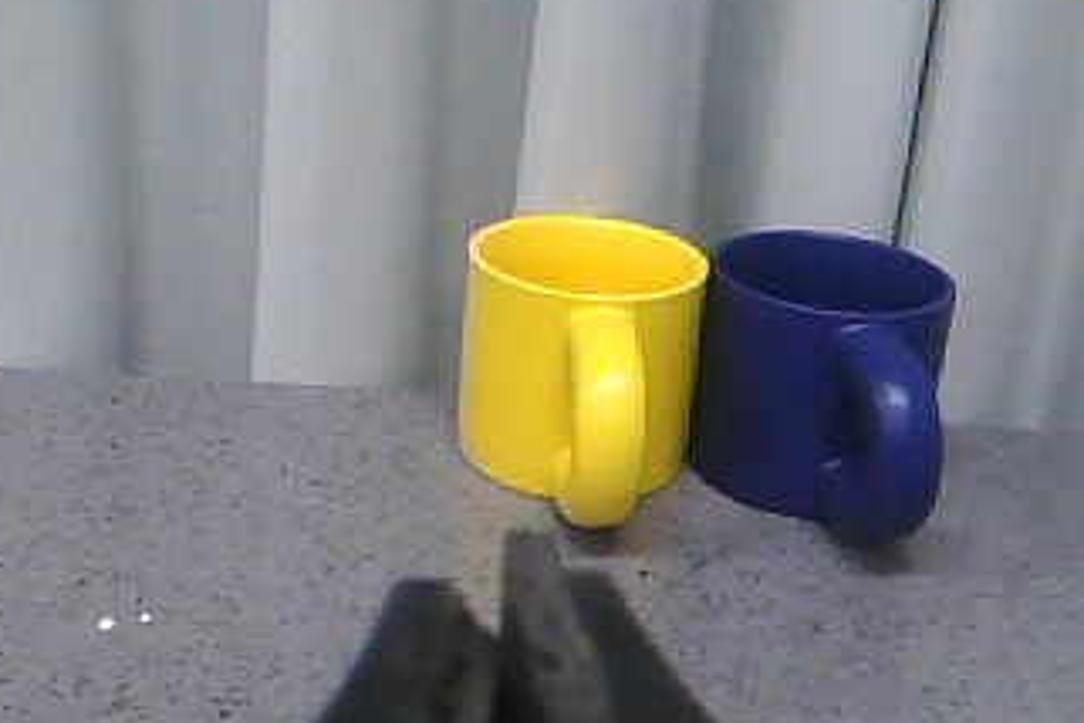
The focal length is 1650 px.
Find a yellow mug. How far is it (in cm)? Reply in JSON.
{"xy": [582, 305], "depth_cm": 57.2}
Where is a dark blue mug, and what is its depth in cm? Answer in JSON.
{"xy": [822, 332], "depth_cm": 57.1}
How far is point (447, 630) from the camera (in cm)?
10.9
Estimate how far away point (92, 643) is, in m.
0.50
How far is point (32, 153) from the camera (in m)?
0.65
